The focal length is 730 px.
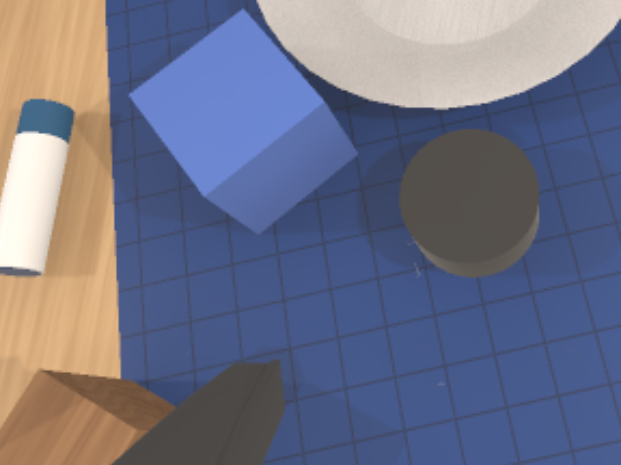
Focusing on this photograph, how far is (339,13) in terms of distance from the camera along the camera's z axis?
28.2 centimetres

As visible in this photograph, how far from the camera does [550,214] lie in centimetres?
24.7

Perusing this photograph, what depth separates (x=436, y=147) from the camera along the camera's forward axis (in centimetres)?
24.1

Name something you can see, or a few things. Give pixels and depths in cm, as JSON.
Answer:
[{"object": "battery", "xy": [31, 190], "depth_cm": 29.0}, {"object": "cylinder", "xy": [471, 203], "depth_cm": 23.3}, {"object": "block", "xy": [244, 123], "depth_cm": 23.6}]

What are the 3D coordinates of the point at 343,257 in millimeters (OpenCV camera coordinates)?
(13, 9, 265)

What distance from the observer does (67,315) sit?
0.955ft

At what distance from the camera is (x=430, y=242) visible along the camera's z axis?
0.234 m

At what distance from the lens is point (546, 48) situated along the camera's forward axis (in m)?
0.247

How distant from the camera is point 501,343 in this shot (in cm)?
24.1

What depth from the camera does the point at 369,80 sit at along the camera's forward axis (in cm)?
26.1

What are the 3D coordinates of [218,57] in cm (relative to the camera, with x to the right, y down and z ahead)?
(-2.9, -5.8, 24.6)
